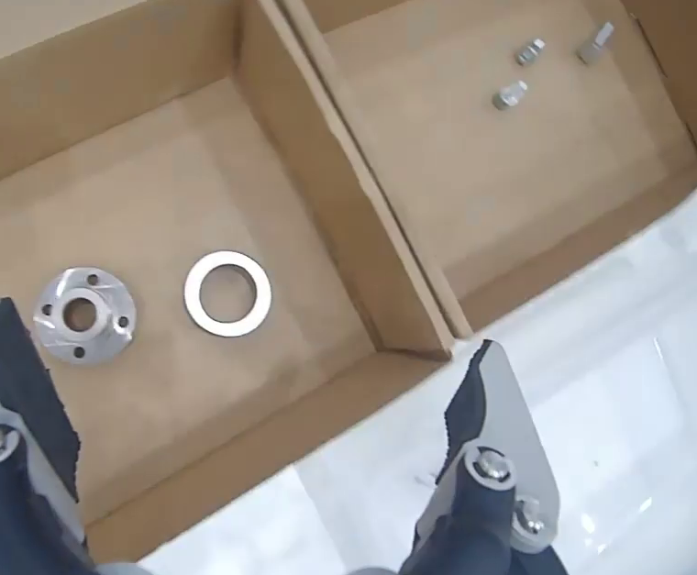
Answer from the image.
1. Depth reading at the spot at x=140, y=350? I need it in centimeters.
I'd estimate 23.8 centimeters.
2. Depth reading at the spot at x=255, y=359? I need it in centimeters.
I'd estimate 26.3 centimeters.
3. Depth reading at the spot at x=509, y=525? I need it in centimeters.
I'd estimate 7.9 centimeters.
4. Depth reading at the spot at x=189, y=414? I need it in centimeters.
I'd estimate 24.4 centimeters.
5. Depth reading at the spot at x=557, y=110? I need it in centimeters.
I'd estimate 36.9 centimeters.
